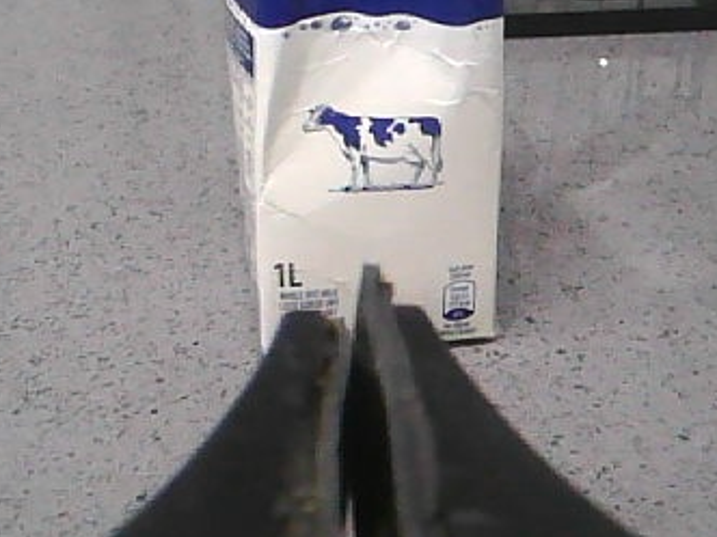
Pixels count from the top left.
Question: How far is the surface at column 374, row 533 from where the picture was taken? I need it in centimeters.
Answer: 10.1 cm

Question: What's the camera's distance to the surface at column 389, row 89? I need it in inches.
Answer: 11.3 in

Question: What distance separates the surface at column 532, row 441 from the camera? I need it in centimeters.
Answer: 30.9 cm

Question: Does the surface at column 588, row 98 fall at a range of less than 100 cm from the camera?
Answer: yes

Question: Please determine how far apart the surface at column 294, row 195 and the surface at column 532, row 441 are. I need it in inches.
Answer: 3.8 in

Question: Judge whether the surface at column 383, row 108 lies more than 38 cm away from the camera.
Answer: no

